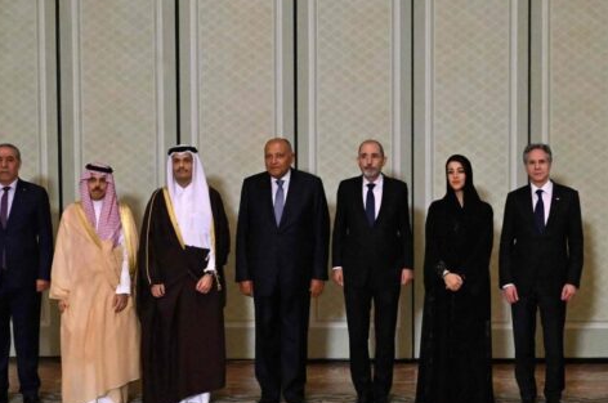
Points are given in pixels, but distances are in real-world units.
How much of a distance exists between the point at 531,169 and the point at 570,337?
2385 mm

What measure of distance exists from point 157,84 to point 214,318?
8.30 ft

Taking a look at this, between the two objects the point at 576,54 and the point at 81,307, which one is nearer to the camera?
the point at 81,307

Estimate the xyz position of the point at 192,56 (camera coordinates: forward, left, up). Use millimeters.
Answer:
(9341, 826, 1079)

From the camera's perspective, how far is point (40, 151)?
30.7 feet

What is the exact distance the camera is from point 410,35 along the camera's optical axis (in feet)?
30.5

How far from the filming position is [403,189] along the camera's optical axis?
7512 millimetres

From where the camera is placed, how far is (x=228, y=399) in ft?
25.5

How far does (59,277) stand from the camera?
750cm

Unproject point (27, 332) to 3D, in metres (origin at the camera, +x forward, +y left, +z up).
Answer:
(7.55, 1.67, -0.80)

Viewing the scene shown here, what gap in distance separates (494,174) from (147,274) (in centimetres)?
301

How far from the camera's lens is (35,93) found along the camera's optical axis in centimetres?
936

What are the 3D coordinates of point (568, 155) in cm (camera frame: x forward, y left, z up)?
(920, -196, 34)

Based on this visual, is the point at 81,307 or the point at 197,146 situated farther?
the point at 197,146

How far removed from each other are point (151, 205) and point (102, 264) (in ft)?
1.52

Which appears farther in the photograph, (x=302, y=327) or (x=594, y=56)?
(x=594, y=56)

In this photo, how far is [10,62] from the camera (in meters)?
9.37

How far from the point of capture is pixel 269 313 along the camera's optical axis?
7.48m

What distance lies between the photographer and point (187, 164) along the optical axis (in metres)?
7.50

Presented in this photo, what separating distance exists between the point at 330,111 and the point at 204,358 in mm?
2656

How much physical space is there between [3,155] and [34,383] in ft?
4.55
